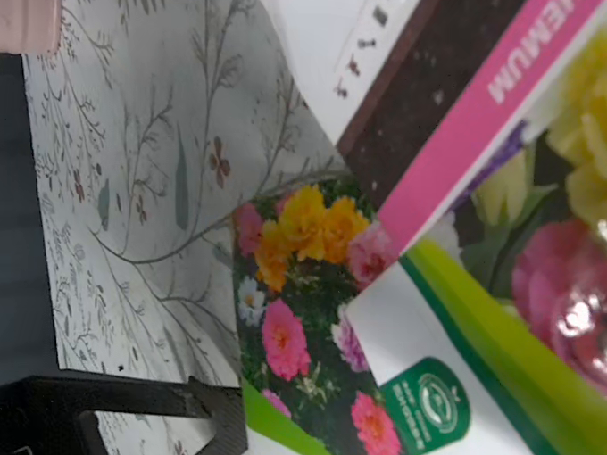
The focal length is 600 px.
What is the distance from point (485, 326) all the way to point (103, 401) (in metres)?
0.128

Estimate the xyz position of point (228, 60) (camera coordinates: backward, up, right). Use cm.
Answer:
(-18.0, 4.2, -1.9)

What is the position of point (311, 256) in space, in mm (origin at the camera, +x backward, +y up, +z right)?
(-142, -7, 3)

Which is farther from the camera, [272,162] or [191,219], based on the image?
[191,219]

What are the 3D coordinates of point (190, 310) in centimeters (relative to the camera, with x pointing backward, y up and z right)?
(-23.0, -3.1, -4.0)

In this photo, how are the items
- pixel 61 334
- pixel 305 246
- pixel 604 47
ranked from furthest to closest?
pixel 61 334 → pixel 305 246 → pixel 604 47

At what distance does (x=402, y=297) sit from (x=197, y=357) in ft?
0.438

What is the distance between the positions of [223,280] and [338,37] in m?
0.098

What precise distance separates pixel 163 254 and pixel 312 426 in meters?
0.119

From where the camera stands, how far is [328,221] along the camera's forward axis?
134 mm

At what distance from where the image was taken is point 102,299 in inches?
13.75

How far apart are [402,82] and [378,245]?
0.095 ft

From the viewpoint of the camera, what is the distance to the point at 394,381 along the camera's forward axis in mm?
118

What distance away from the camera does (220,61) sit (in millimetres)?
186

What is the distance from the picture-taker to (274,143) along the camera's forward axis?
0.162 m

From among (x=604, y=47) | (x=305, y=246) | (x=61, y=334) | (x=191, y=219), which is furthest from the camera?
(x=61, y=334)

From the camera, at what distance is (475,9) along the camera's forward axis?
0.093m

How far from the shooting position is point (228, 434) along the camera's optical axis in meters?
0.178

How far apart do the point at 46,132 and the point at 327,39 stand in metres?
0.323

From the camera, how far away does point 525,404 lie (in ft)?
0.293

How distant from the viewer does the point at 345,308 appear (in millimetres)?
132

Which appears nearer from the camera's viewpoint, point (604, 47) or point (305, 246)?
point (604, 47)

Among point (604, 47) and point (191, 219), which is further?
point (191, 219)
